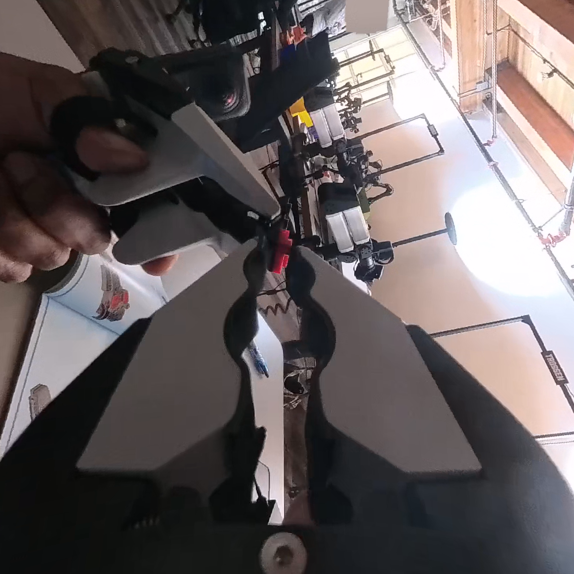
**Question:** Does the spot at <164, 240> appear closer to the camera than the instruction booklet seen at <113, 303> in this picture? Return a boolean.
**Answer:** true

**Question:** What's the distance between the instruction booklet seen at <113, 303> and the spot at <518, 204>? I need it in centimeters. Number only.
**Answer:** 527.7

**Question:** Give me the range from the camera to the spot at <193, 22>. I need it in centimeters. Number only.
**Answer:** 337.1

**Question:** Work out which of the spot at <11, 57> and the spot at <100, 270> is closer to the camera.
**Answer:** spot at <11, 57>

